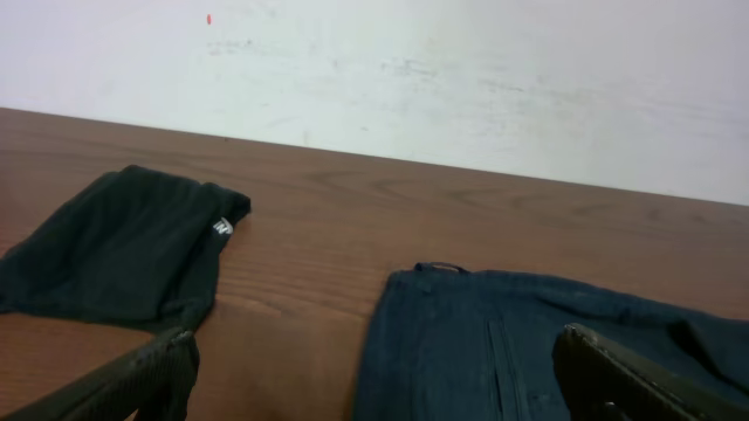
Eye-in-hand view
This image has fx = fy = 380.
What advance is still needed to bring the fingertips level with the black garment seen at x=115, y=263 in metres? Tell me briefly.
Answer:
That'd be 0.18 m.
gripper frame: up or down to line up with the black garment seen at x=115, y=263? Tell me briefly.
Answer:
The gripper should go down.
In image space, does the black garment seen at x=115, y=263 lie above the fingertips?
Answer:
Yes.
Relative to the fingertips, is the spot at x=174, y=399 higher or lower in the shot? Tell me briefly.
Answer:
In the shot, the spot at x=174, y=399 appears lower than the fingertips.
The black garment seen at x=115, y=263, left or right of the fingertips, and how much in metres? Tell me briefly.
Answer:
About 0.21 m left, I think.
